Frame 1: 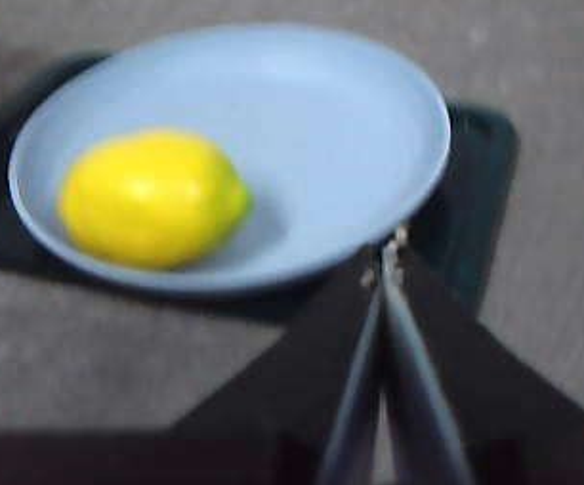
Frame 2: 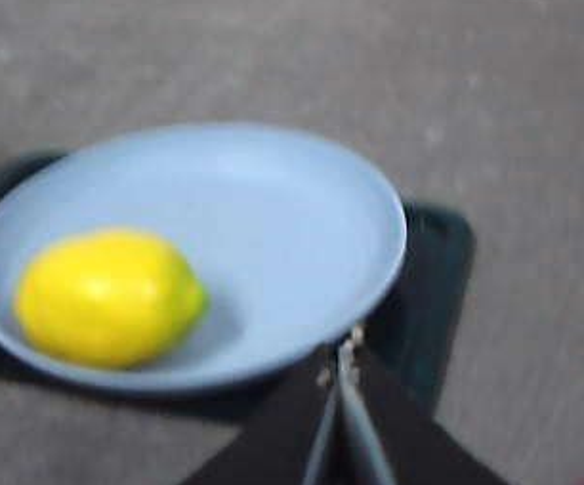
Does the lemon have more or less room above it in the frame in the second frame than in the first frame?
more
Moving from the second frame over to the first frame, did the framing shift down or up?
down
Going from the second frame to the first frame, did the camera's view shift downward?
yes
